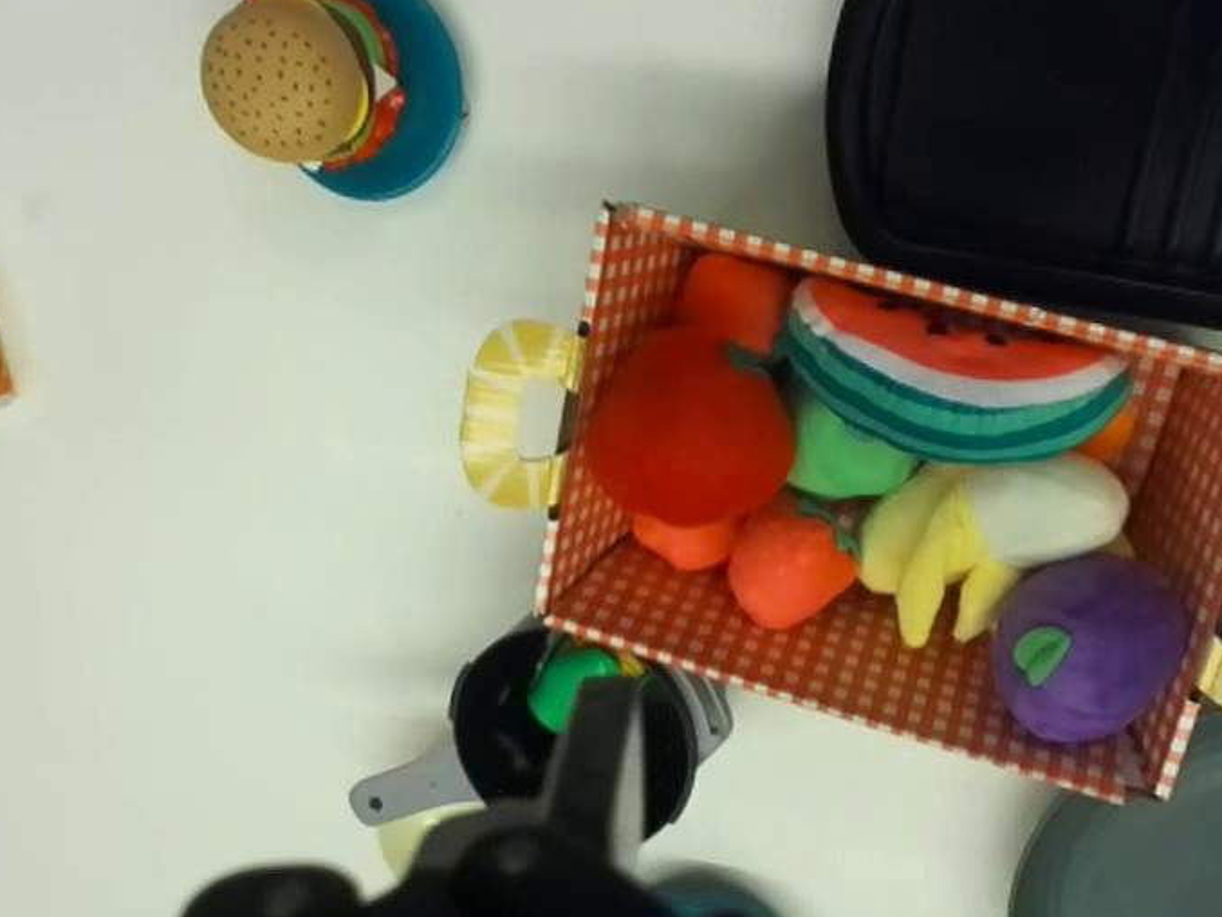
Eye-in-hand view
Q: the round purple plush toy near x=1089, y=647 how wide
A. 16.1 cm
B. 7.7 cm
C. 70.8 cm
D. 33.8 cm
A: B
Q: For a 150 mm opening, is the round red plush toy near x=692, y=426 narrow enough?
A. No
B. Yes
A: B
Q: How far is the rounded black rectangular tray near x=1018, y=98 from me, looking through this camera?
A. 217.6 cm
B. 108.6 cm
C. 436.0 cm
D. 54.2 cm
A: D
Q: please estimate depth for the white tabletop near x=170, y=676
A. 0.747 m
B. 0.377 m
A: A
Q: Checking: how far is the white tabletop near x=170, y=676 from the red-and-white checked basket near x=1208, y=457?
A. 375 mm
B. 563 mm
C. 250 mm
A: B
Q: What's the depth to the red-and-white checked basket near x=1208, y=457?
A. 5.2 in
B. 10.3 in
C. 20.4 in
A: C
